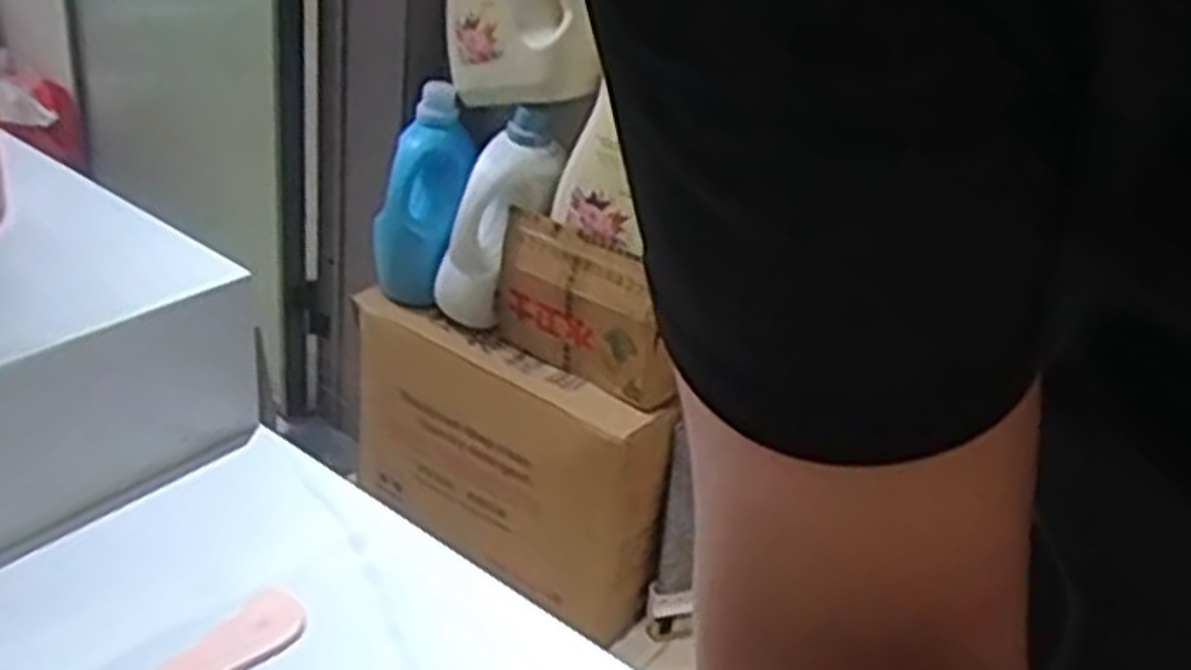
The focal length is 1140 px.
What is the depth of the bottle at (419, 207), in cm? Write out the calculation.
Endpoints: (452, 85), (389, 299)
True size ≈ 30.7 cm
Size in pixels = √((452 - 389)² + (299 - 85)²) = 223 px
Depth = focal length × true size / size in pixels = 1140 × 30.7 / 223 = 156.9 cm
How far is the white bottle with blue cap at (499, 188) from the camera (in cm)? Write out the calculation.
Endpoints: (547, 106), (455, 322)
True size ≈ 31.2 cm
Size in pixels = √((547 - 455)² + (322 - 106)²) = 235 px
Depth = focal length × true size / size in pixels = 1140 × 31.2 / 235 = 151.4 cm
